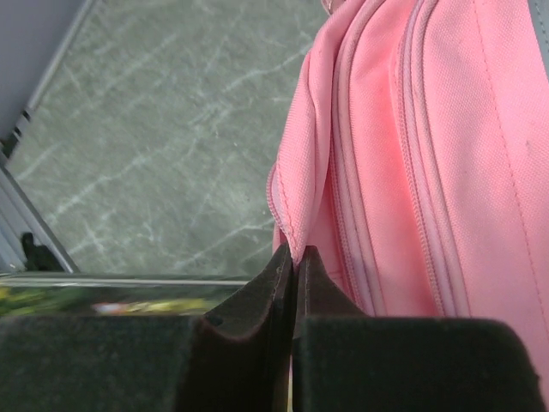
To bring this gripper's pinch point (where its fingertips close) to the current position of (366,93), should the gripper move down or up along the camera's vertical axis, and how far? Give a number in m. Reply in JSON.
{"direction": "up", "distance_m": 0.066}

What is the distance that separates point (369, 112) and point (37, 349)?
142 mm

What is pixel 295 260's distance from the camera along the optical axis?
0.401 ft

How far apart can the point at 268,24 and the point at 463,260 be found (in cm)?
32.4

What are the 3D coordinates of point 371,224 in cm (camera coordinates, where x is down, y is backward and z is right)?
(0.7, -14.6, 3.9)

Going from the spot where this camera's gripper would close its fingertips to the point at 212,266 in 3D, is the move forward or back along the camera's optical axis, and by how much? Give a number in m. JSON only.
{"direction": "forward", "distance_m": 0.265}

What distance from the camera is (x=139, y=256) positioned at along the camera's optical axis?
46.1 centimetres

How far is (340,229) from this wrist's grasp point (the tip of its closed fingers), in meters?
0.019

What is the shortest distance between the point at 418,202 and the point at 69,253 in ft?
1.640

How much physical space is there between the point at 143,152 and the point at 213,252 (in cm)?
14.9

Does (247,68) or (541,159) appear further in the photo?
(247,68)

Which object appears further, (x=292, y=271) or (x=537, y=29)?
(x=537, y=29)

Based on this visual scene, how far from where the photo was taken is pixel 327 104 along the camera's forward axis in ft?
0.504

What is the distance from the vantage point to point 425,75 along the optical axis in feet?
0.477

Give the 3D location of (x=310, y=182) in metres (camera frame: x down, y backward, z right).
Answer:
(-0.009, -0.142, 0.014)

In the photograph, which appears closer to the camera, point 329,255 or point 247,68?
point 329,255

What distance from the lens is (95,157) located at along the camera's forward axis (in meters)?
0.489

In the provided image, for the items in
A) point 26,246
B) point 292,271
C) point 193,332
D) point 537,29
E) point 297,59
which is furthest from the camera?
point 26,246

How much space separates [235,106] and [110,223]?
8.74 inches

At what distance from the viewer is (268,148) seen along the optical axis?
378 millimetres

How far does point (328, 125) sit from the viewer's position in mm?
153

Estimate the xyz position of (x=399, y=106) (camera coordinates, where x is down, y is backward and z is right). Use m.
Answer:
(-0.041, -0.149, 0.052)

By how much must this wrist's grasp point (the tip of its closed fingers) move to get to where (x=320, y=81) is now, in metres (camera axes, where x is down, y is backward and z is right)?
(-0.070, -0.006, 0.010)

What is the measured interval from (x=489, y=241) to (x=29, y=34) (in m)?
0.616

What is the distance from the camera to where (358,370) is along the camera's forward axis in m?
0.030

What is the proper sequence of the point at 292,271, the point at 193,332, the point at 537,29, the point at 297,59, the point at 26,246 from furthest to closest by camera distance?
1. the point at 26,246
2. the point at 297,59
3. the point at 537,29
4. the point at 292,271
5. the point at 193,332

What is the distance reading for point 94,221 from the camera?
1.621 feet
